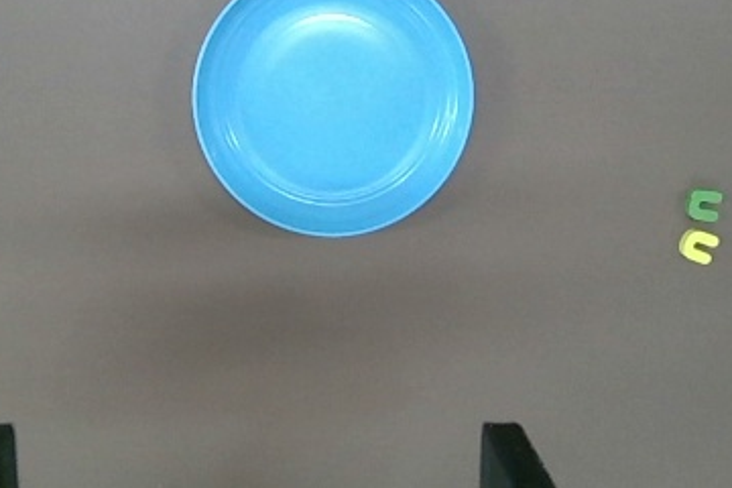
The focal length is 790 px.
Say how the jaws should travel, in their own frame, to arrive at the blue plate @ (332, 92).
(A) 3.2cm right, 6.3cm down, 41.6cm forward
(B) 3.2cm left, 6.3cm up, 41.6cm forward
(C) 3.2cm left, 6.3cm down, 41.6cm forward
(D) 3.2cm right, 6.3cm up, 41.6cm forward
D
